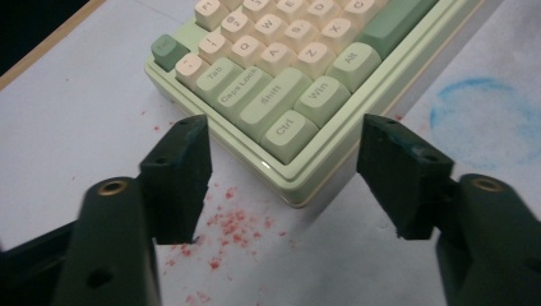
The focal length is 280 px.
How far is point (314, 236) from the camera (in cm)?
12.7
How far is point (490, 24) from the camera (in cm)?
14.7
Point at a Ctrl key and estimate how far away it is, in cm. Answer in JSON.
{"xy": [291, 131], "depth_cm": 12.1}
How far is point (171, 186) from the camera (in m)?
0.075
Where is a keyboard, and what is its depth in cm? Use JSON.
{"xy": [282, 66], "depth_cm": 14.4}
